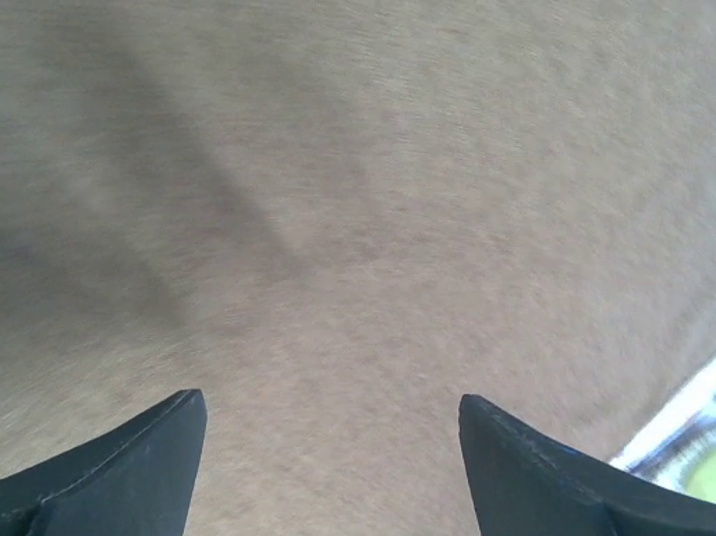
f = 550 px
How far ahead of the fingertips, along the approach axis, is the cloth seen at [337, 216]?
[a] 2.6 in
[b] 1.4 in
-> a
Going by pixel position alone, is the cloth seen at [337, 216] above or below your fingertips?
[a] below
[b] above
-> b
